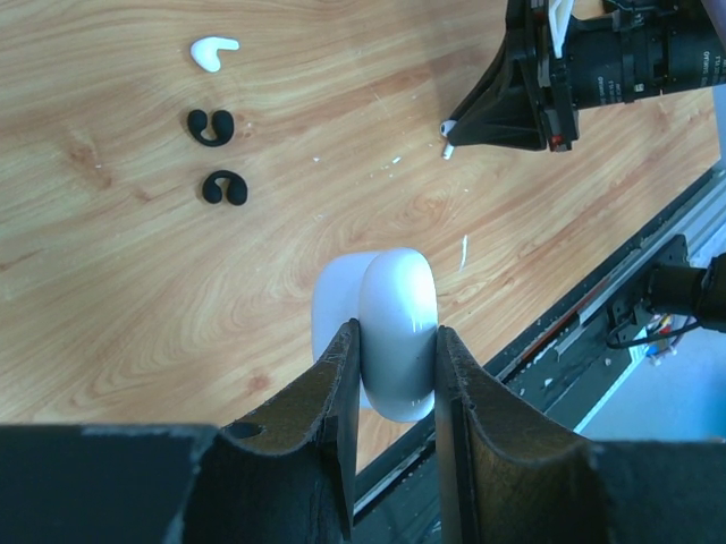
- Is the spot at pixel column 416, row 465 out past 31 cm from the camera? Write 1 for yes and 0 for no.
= 1
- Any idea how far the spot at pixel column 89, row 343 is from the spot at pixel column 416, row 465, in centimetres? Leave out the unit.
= 28.0
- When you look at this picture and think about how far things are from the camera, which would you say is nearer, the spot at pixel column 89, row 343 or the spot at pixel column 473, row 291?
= spot at pixel column 89, row 343
